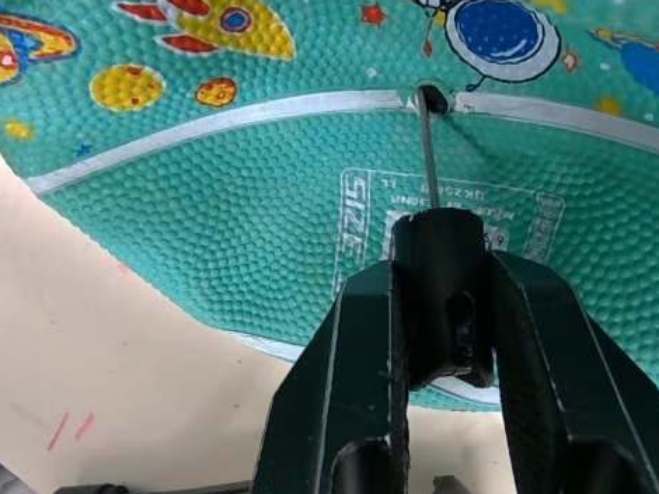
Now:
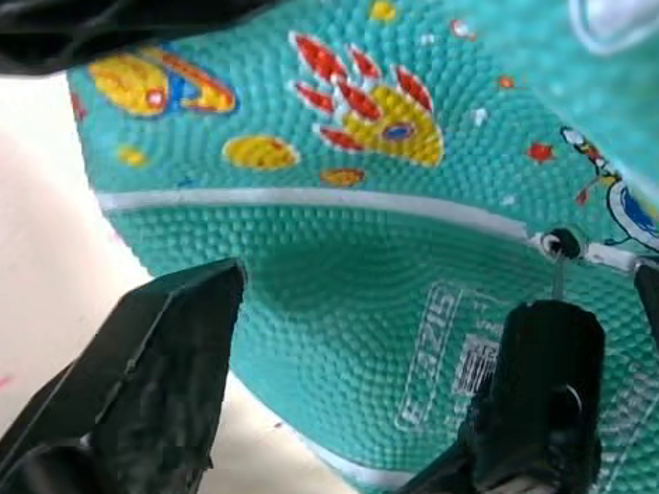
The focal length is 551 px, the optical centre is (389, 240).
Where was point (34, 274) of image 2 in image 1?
[73, 321]
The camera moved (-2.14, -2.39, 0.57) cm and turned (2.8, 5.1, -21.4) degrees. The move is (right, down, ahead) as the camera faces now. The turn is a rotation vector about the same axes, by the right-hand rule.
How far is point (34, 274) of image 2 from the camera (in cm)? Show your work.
Same point in image 1: (73, 321)
Lens distortion: small
With the camera's turn undone = (73, 321) rotated by (-2.8, -5.1, 21.4) degrees = (-10, 215)
Disparity in y = 215 − 274 = -59 px
Pixels from centre = 215 − 240 = -25 px
Depth = (focal length × move down − pixels from centre × move ahead) / disparity = (551 × (-2.39) − (-25) × 0.57) / (-59) = (-1316.89 − (-14.25)) / (-59) = -1302.64 / (-59) = 22.1 cm
